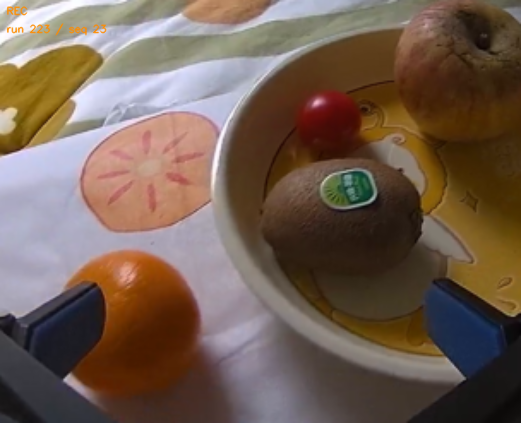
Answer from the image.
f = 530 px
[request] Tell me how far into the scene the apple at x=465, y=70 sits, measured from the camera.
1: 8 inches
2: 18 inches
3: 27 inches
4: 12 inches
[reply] 1
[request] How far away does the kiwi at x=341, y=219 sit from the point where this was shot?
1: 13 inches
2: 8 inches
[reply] 2
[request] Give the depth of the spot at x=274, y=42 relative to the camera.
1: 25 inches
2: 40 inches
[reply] 1
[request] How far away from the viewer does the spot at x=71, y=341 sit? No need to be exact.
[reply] 5 inches
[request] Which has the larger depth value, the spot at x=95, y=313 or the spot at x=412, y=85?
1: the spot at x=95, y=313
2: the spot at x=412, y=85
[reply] 2
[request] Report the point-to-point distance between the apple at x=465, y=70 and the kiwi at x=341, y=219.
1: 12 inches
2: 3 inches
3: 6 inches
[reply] 2
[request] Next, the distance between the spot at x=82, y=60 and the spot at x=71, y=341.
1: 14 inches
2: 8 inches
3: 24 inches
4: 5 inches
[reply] 3
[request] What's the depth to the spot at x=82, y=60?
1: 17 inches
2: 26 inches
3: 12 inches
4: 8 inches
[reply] 2
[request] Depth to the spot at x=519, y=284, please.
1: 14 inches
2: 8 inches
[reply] 2
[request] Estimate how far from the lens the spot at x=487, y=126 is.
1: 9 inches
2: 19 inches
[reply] 1
